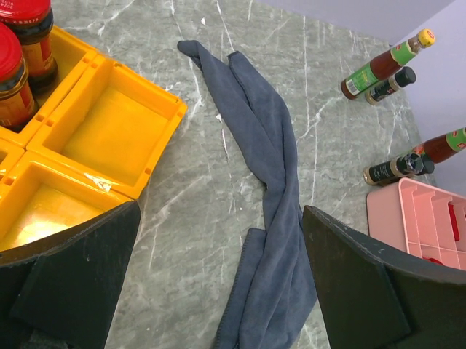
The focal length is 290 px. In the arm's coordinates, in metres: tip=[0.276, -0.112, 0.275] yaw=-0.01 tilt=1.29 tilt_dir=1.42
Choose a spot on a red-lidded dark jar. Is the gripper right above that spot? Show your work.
Red-lidded dark jar: pixel (28, 17)
Where the gripper would land: (137, 254)
Offset right in the image ≈ -0.145 m
Offset up in the image ≈ 0.190 m
Image right, in the arm's axes = (cos(yaw), sin(yaw)) = (cos(-0.01), sin(-0.01)) = (1.000, -0.010)
Image up, in the arm's axes = (-sin(yaw), cos(yaw)) = (0.010, 1.000)
Move = offset right × image right + offset up × image up = -0.145 × (1.000, -0.010) + 0.190 × (0.010, 1.000) = (-0.143, 0.191) m
Goal = tip + move = (0.276, -0.112) + (-0.143, 0.191) = (0.133, 0.079) m
Distance to move = √((-0.143)² + 0.191²) = 0.239 m
Lined up (within 0.02 m)? 0.239 ≥ 0.02, so no
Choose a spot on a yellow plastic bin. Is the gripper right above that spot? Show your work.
Yellow plastic bin: pixel (111, 130)
Where the gripper would land: (137, 254)
Offset right in the image ≈ -0.058 m
Offset up in the image ≈ 0.163 m
Image right, in the arm's axes = (cos(yaw), sin(yaw)) = (cos(-0.01), sin(-0.01)) = (1.000, -0.010)
Image up, in the arm's axes = (-sin(yaw), cos(yaw)) = (0.010, 1.000)
Move = offset right × image right + offset up × image up = -0.058 × (1.000, -0.010) + 0.163 × (0.010, 1.000) = (-0.056, 0.164) m
Goal = tip + move = (0.276, -0.112) + (-0.056, 0.164) = (0.220, 0.052) m
Distance to move = √((-0.056)² + 0.164²) = 0.173 m
Lined up (within 0.02 m)? 0.173 ≥ 0.02, so no
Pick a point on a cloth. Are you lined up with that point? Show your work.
Cloth: pixel (272, 299)
Where the gripper would land: (137, 254)
Offset right in the image ≈ 0.196 m
Offset up in the image ≈ -0.053 m
Image right, in the arm's axes = (cos(yaw), sin(yaw)) = (cos(-0.01), sin(-0.01)) = (1.000, -0.010)
Image up, in the arm's axes = (-sin(yaw), cos(yaw)) = (0.010, 1.000)
Move = offset right × image right + offset up × image up = 0.196 × (1.000, -0.010) + (-0.053) × (0.010, 1.000) = (0.195, -0.055) m
Goal = tip + move = (0.276, -0.112) + (0.195, -0.055) = (0.471, -0.167) m
Distance to move = √(0.195² + (-0.055)²) = 0.203 m
Lined up (within 0.02 m)? 0.203 ≥ 0.02, so no
